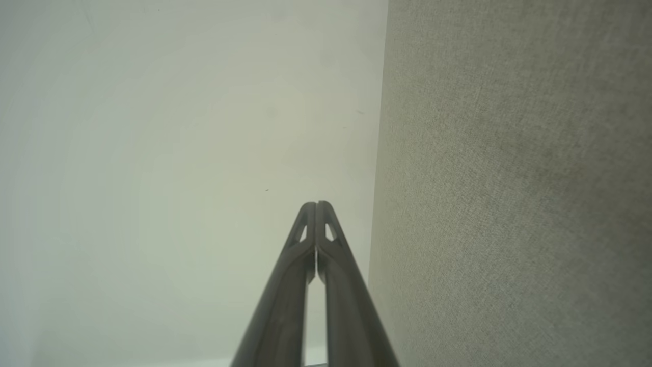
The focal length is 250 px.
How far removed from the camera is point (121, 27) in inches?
12.16

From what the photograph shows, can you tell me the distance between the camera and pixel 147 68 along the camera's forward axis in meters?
0.324

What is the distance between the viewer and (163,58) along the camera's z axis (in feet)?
1.056

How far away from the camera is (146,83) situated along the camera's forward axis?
0.331 m

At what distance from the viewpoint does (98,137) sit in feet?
1.107

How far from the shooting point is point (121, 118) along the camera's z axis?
337 mm

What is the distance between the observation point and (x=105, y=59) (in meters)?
0.317

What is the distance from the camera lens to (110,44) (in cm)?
31.1
